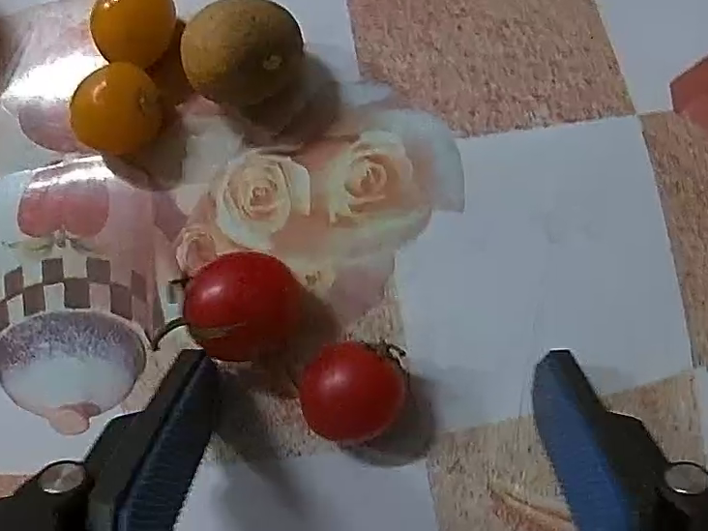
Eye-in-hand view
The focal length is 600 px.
<question>If the picture were mirrored top-to-bottom, would the yellow cherry tomato near (130, 16) then sit nearer the top edge than the red cherry tomato near (350, 388)?</question>
<answer>no</answer>
<question>If this photo were printed on thin paper and held up to a light, would the red cherry tomato near (350, 388) look to the left or right of the yellow cherry tomato near (130, 16) when seen from the front?</question>
<answer>right</answer>
<question>In the horizontal range covered by the yellow cherry tomato near (130, 16) and the red cherry tomato near (350, 388), is the red cherry tomato near (350, 388) at the left or right end?</question>
<answer>right</answer>
